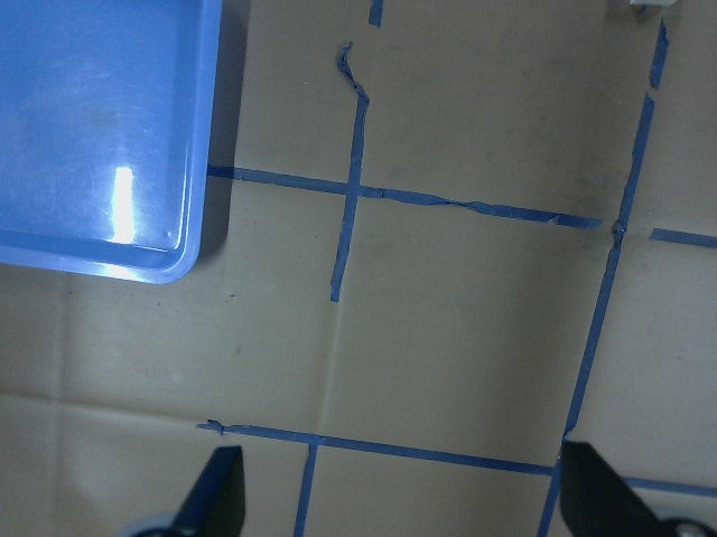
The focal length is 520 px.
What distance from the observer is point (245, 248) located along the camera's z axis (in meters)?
0.462

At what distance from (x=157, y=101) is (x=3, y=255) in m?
0.183

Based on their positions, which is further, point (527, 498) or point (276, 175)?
point (527, 498)

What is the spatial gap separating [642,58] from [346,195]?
0.887ft

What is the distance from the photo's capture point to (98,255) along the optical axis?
446 mm

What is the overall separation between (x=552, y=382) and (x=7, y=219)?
1.698ft

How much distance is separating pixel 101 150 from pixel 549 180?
1.273ft

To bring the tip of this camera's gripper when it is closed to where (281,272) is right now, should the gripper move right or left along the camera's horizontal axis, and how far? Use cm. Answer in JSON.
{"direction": "left", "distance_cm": 8.6}

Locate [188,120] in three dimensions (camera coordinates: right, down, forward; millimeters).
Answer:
(-150, -123, 440)

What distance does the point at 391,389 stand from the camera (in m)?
0.487

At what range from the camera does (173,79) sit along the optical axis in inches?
17.10

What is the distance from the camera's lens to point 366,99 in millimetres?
436

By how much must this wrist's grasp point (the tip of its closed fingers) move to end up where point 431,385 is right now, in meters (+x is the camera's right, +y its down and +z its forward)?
(0.052, 0.053, 0.327)

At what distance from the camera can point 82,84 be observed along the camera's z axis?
435 mm

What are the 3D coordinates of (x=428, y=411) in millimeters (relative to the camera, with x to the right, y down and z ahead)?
(60, 139, 491)

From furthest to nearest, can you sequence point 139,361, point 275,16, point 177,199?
point 139,361 > point 177,199 > point 275,16

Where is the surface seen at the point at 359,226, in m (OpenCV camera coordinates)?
(-0.006, -0.034, 0.457)

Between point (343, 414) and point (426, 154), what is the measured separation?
25.3 centimetres

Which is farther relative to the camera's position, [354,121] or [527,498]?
[527,498]

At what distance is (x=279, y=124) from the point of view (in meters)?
0.440

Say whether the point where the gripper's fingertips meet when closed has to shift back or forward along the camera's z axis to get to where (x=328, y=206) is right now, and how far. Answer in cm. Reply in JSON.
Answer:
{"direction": "forward", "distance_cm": 29.4}

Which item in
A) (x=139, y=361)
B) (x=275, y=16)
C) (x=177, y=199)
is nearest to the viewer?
(x=275, y=16)

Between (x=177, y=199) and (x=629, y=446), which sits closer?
(x=177, y=199)

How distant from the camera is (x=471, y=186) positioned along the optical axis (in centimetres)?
44.9

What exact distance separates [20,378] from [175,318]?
0.164 meters

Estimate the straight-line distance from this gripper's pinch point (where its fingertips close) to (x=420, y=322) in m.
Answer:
0.317

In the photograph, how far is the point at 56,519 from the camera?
0.518 m
